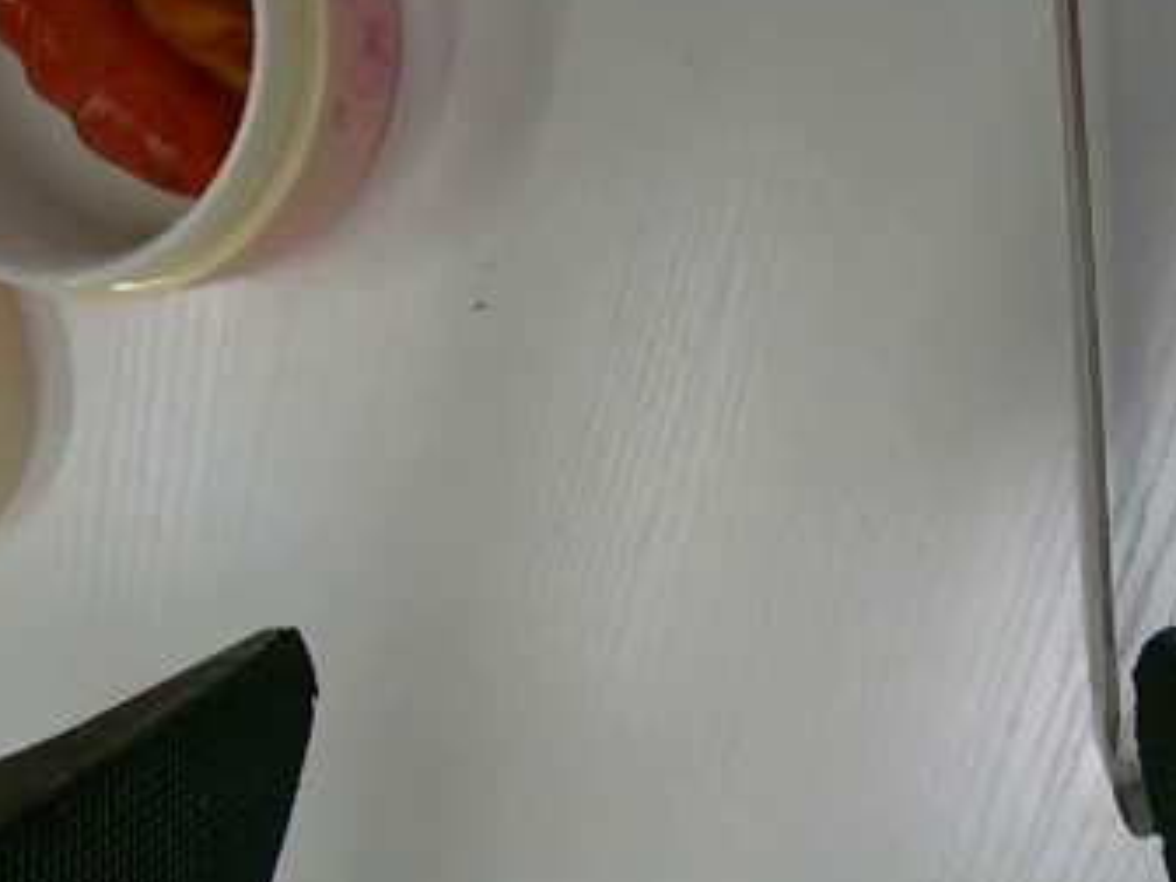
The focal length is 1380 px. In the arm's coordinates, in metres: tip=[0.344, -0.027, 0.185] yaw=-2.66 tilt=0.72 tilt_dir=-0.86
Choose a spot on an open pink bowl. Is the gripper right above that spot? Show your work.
Open pink bowl: pixel (330, 22)
Spot straight below the gripper: (866, 431)
Gap right in the image: about -0.110 m
Gap up in the image: about 0.087 m
Image right, in the arm's axes = (cos(yaw), sin(yaw)) = (cos(-2.66), sin(-2.66)) = (-0.886, -0.463)
Image up, in the arm's axes = (-sin(yaw), cos(yaw)) = (0.463, -0.886)
Move = gap right * image right + gap up * image up = -0.110 * (-0.886, -0.463) + 0.087 * (0.463, -0.886) = (0.138, -0.026) m
New position = tip + move = (0.344, -0.027) + (0.138, -0.026) = (0.482, -0.053) m
Distance to move = sqrt(0.138^2 + (-0.026)^2) = 0.140 m
Lined up (within 0.02 m)? 0.140 >= 0.02, so no
